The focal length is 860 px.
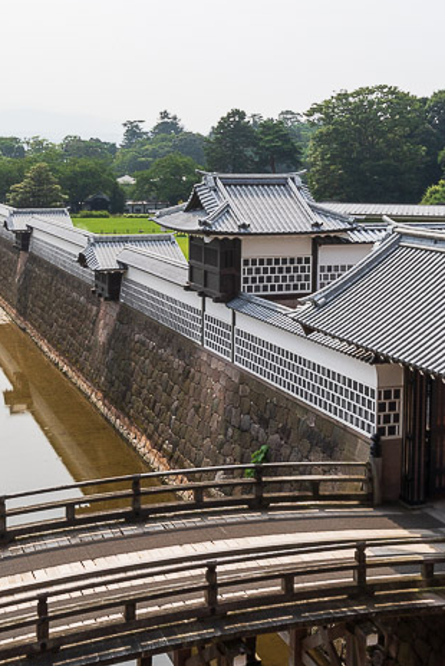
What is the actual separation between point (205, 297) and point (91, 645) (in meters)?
10.3

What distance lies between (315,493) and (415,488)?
55.8 inches

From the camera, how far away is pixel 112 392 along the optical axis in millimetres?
24238

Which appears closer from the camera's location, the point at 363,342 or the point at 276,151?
the point at 363,342

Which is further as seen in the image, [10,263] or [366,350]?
[10,263]

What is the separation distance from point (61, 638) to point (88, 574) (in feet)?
3.57

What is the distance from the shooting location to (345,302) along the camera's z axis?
13565 millimetres

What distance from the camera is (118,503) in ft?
58.9

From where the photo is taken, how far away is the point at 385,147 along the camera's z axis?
58.9m

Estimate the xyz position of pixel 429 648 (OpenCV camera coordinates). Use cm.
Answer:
(251, 377, 1119)

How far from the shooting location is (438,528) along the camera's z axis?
11941 millimetres

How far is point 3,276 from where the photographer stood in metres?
42.0

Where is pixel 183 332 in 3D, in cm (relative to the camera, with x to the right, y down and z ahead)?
(-94, -7, 2043)

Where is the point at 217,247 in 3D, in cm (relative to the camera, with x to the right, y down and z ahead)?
(-11, -178, 1760)

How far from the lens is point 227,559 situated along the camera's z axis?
33.6ft

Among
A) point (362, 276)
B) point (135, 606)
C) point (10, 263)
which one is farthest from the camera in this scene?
point (10, 263)

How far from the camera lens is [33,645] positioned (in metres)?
8.90

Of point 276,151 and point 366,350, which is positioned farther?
point 276,151

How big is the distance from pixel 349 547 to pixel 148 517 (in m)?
3.02

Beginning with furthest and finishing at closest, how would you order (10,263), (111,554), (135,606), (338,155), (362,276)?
(338,155)
(10,263)
(362,276)
(111,554)
(135,606)

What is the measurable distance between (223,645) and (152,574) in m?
1.03

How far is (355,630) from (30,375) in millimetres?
20466

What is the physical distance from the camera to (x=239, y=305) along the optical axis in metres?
17.5
